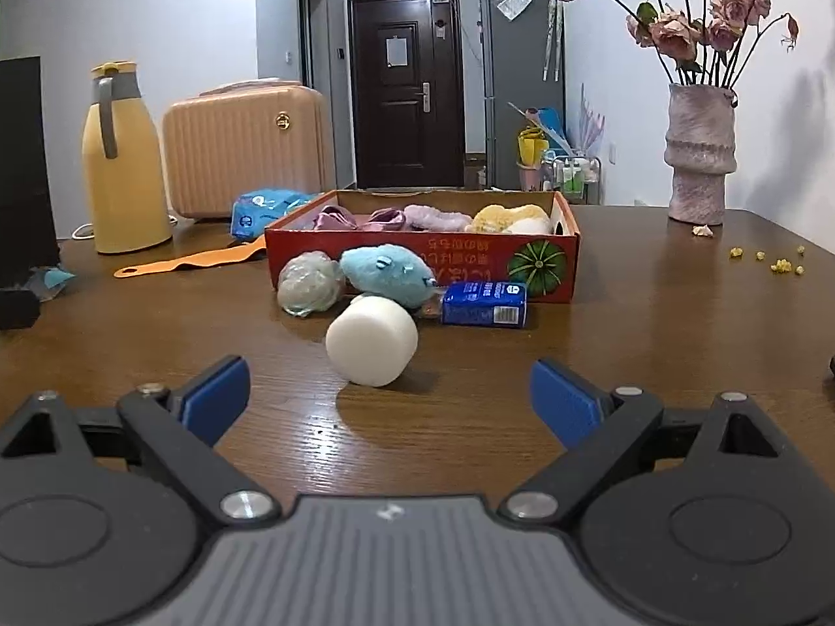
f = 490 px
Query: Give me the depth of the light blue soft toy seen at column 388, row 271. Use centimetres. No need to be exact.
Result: 42
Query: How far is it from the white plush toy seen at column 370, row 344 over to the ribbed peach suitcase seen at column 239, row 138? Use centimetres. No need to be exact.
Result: 61
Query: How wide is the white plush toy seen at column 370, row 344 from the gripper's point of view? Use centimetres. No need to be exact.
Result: 7
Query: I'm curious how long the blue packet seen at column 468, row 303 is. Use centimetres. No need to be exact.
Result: 7
